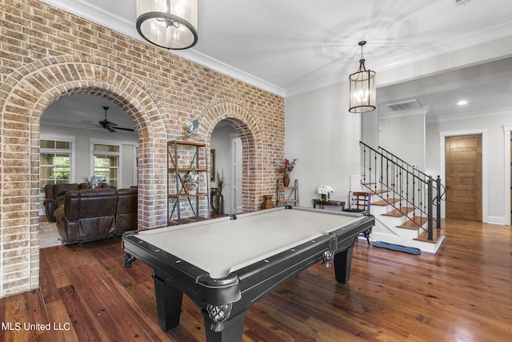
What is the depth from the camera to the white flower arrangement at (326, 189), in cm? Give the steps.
Edges: (316, 189), (333, 190)
True span across the line of sight ≈ 32.6 cm
Span in pixels = √((333 − 316)² + (190 − 189)²) = 17 px
Focal length ≈ 230 px
Distance = focal length × true span / span in pixels = 230 × 32.6 / 17 = 441.1 cm
